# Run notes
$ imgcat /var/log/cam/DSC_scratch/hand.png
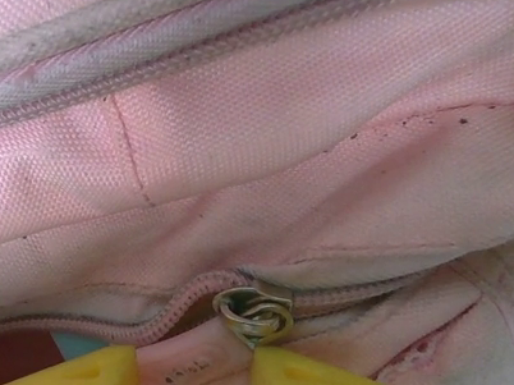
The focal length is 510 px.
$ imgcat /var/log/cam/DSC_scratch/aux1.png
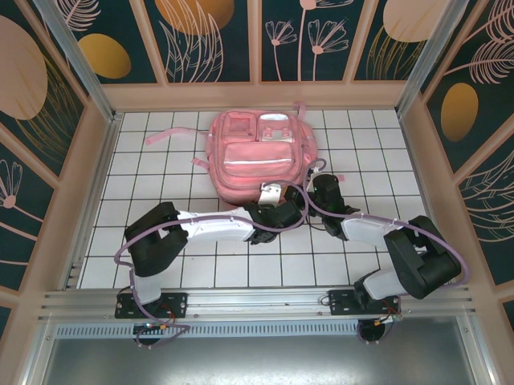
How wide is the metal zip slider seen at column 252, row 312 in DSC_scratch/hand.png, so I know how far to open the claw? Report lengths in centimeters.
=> About 1.1 cm.
